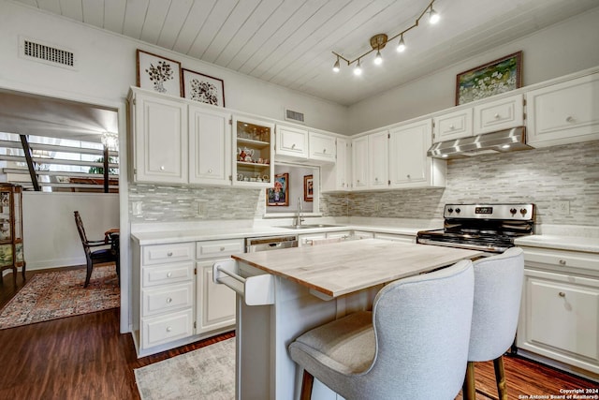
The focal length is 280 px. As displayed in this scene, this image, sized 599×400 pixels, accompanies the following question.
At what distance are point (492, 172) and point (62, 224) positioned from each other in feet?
22.4

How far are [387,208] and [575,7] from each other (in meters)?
2.47

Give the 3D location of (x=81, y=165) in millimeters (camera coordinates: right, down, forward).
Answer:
(-4293, -683, 5465)

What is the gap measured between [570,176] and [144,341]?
3665 millimetres

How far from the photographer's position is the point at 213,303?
2398 mm

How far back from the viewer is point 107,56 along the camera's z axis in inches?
98.0

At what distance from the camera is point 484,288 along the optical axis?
3.65ft

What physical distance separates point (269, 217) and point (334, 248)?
1892 millimetres

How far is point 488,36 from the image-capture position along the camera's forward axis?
2568mm

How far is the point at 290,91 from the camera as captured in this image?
3.73 metres

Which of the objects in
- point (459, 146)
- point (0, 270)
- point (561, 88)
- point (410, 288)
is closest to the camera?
point (410, 288)

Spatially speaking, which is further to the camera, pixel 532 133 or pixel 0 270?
pixel 0 270

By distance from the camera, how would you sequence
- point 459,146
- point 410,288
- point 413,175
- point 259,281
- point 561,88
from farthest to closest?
1. point 413,175
2. point 459,146
3. point 561,88
4. point 259,281
5. point 410,288

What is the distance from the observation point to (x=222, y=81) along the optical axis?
10.2ft

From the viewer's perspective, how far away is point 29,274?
4.52 metres

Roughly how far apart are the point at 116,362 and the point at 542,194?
12.3ft

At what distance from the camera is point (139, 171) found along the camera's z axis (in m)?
2.34

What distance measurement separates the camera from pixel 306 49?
2777 millimetres

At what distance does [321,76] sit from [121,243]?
280 cm

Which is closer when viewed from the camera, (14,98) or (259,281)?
(259,281)

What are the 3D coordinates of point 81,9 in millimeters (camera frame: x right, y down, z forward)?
(-1735, -1515, 2209)

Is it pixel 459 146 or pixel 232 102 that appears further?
pixel 232 102

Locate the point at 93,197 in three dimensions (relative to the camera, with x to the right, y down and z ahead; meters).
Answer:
(-4.07, -0.06, 5.46)
